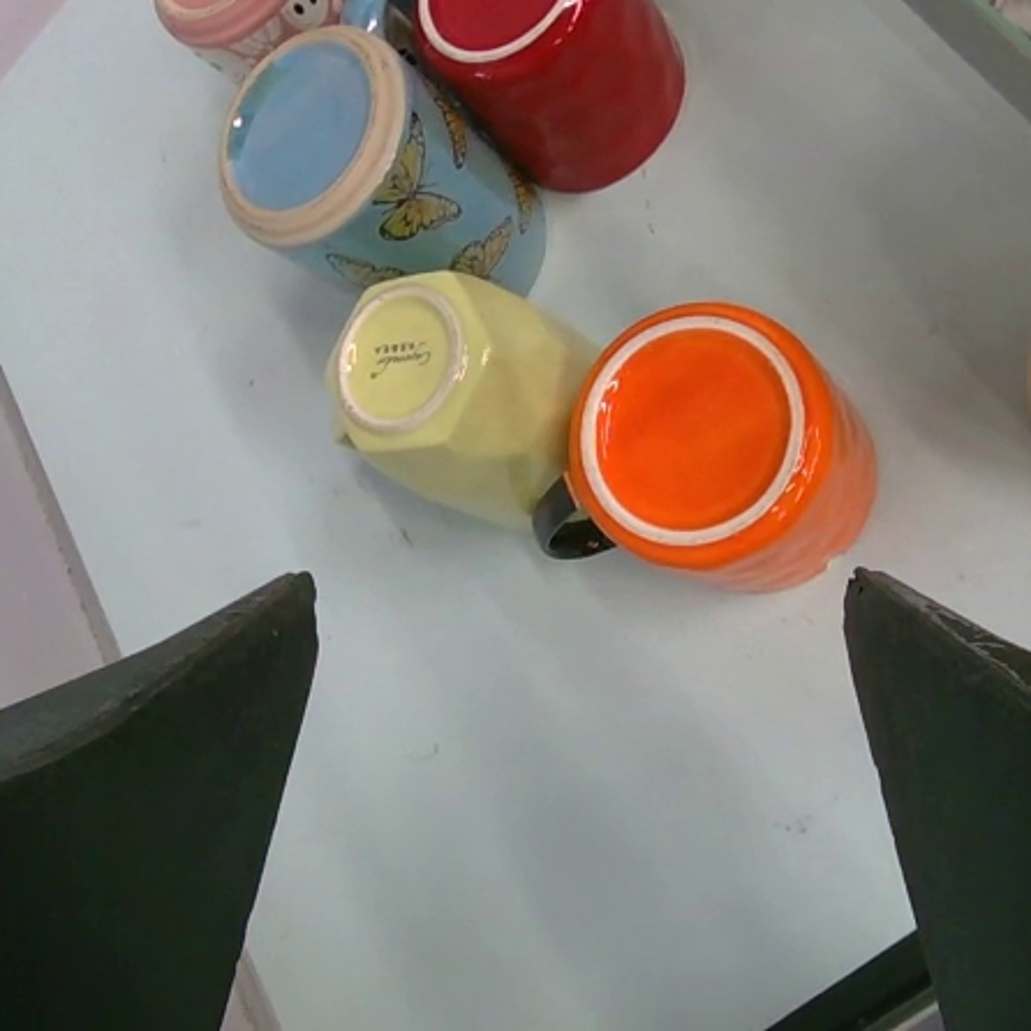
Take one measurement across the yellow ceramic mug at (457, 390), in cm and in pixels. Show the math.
Actual span ≈ 7.2 cm
Endpoints: (409, 488), (507, 292)
Span in pixels = √((507 − 409)² + (488 − 292)²) = 219 px
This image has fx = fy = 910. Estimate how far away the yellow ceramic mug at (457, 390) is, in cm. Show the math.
Distance = focal length × actual span / span in pixels = 910 × 7.2 / 219 = 29.9 cm
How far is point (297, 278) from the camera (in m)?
0.459
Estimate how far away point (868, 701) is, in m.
0.136
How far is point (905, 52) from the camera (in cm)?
34.9
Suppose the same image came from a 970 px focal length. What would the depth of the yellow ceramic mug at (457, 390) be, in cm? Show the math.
Distance = focal length × actual span / span in pixels = 970 × 7.2 / 219 = 31.9 cm
